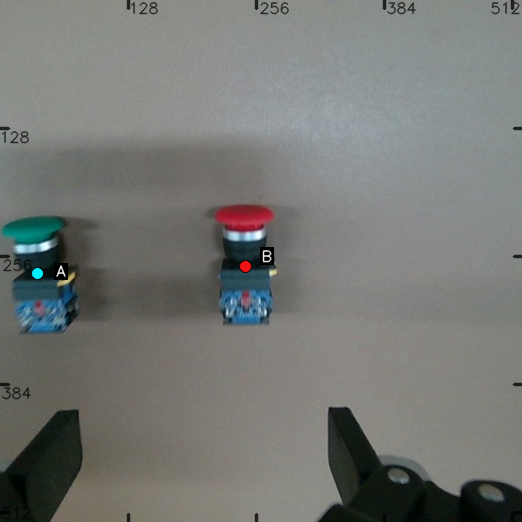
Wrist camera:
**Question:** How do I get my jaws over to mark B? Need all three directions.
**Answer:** Right 21 mm, up 42 mm, forward 127 mm

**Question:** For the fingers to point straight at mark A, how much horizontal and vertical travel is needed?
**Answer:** Left 127 mm, up 36 mm

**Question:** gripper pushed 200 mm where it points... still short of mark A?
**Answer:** No

